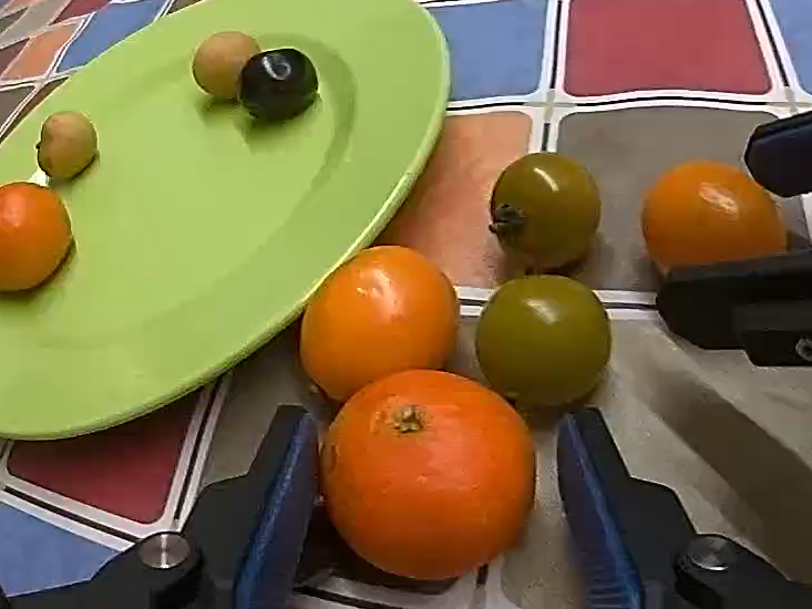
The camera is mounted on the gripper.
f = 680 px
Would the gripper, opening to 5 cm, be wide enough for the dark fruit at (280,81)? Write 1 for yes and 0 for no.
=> 1
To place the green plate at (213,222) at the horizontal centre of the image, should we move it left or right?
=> right
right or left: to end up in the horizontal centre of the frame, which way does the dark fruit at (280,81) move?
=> right
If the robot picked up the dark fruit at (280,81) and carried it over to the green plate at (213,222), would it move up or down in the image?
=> down
